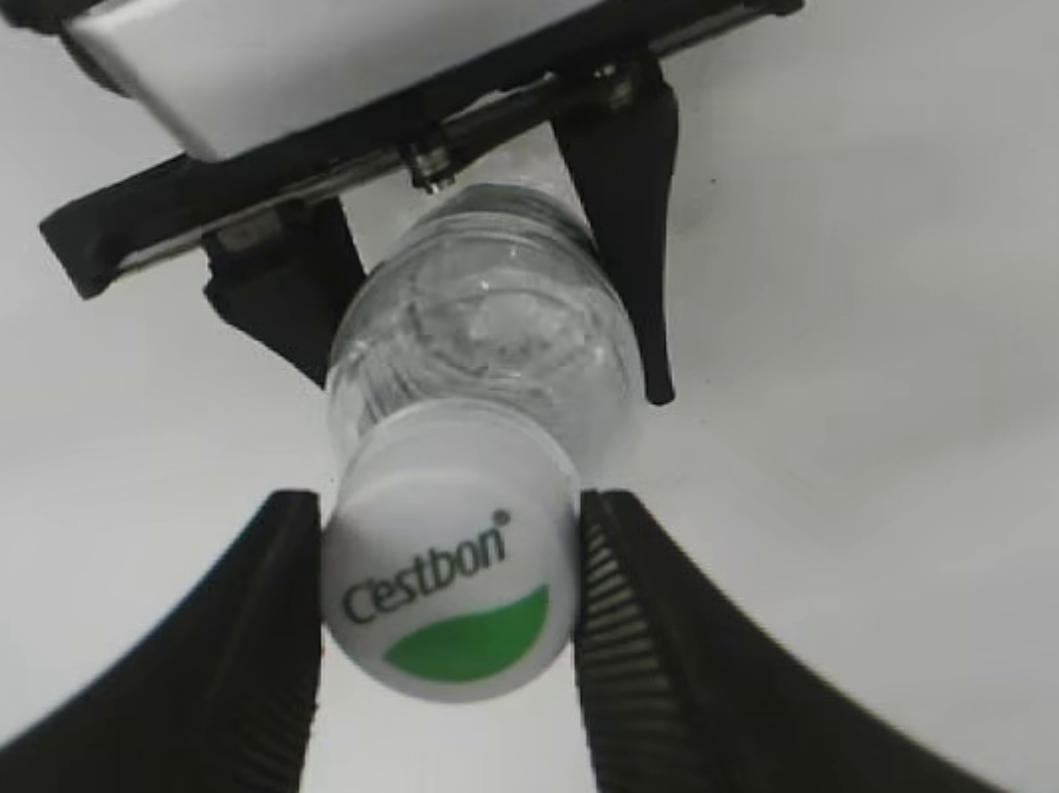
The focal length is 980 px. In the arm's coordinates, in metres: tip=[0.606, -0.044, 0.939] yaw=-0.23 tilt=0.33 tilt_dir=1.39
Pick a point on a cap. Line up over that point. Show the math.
Cap: at (451, 584)
Spot straight below the gripper: (452, 567)
Gap right in the image: about 0.000 m
Gap up in the image: about 0.003 m
Image right, in the arm's axes = (cos(yaw), sin(yaw)) = (cos(-0.23), sin(-0.23)) = (0.974, -0.228)
Image up, in the arm's axes = (-sin(yaw), cos(yaw)) = (0.228, 0.974)
Move = gap right * image right + gap up * image up = 0.000 * (0.974, -0.228) + 0.003 * (0.228, 0.974) = (0.001, 0.003) m
Target = tip + move = (0.606, -0.044) + (0.001, 0.003) = (0.607, -0.041) m
Distance to move = sqrt(0.001^2 + 0.003^2) = 0.003 m
Already lined up (within 0.02 m)? 0.003 < 0.02, so yes
